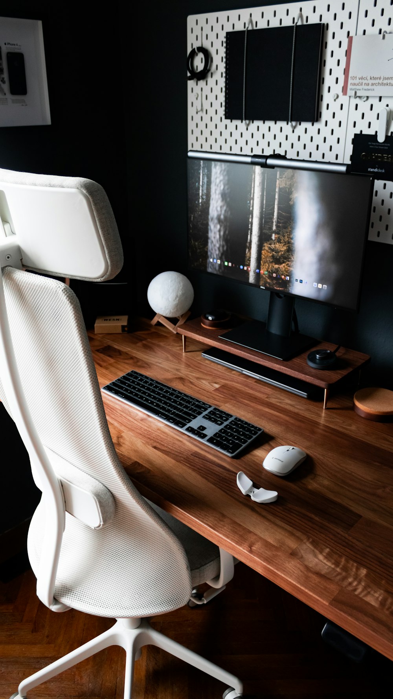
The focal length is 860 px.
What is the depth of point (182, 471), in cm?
190.6
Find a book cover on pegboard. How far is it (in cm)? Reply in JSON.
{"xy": [273, 73], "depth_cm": 224.3}
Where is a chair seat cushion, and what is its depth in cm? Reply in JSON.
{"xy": [193, 549], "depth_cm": 196.5}
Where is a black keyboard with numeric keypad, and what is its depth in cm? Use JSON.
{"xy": [184, 413], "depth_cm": 208.5}
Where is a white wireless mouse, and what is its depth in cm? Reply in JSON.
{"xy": [284, 460], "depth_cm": 188.5}
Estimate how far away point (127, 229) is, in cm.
288.5
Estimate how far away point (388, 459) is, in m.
1.94
